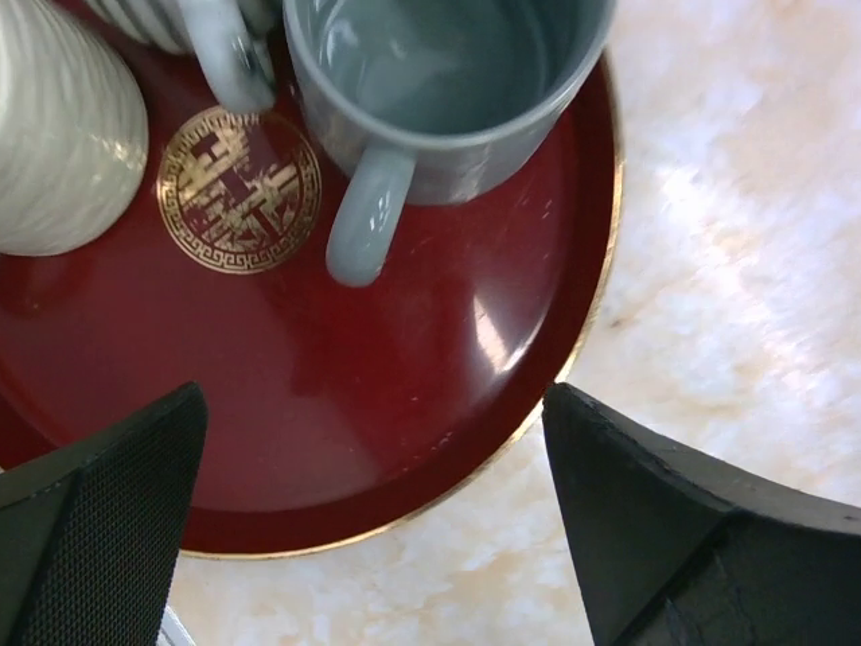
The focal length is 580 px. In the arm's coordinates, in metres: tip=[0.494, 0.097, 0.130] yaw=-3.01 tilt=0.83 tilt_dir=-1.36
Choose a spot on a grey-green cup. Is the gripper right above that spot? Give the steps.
Grey-green cup: pixel (441, 80)
Going straight down, the gripper lands at: (394, 359)
Error right in the picture ≈ 0.019 m
Error up in the picture ≈ 0.115 m
Picture right, in the arm's axes = (cos(yaw), sin(yaw)) = (cos(-3.01), sin(-3.01)) = (-0.991, -0.131)
Picture up, in the arm's axes = (-sin(yaw), cos(yaw)) = (0.131, -0.991)
Move = error right × picture right + error up × picture up = 0.019 × (-0.991, -0.131) + 0.115 × (0.131, -0.991) = (-0.004, -0.116) m
New position = tip + move = (0.494, 0.097) + (-0.004, -0.116) = (0.490, -0.019) m
Distance to move = √((-0.004)² + (-0.116)²) = 0.116 m
Lined up (within 0.02 m)? 0.116 ≥ 0.02, so no
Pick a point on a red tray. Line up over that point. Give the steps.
Red tray: pixel (374, 384)
Going straight down, the gripper lands at: (394, 359)
Error right in the picture ≈ -0.009 m
Error up in the picture ≈ -0.011 m
Picture right, in the arm's axes = (cos(yaw), sin(yaw)) = (cos(-3.01), sin(-3.01)) = (-0.991, -0.131)
Picture up, in the arm's axes = (-sin(yaw), cos(yaw)) = (0.131, -0.991)
Move = error right × picture right + error up × picture up = -0.009 × (-0.991, -0.131) + (-0.011) × (0.131, -0.991) = (0.007, 0.012) m
New position = tip + move = (0.494, 0.097) + (0.007, 0.012) = (0.501, 0.109) m
Distance to move = √(0.007² + 0.012²) = 0.014 m
Lined up before moving (within 0.02 m)? 0.014 < 0.02, so yes
